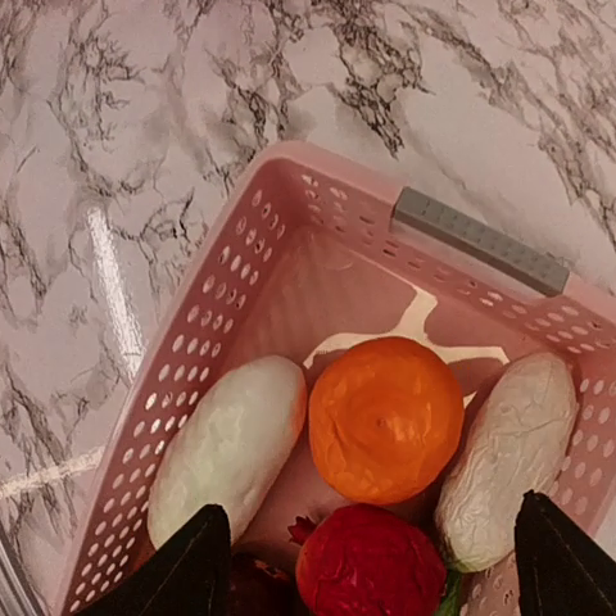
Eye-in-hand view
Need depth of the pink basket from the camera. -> 257 mm
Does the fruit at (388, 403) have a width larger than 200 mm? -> nope
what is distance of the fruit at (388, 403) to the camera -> 194 mm
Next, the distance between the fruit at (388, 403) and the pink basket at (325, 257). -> 101 mm
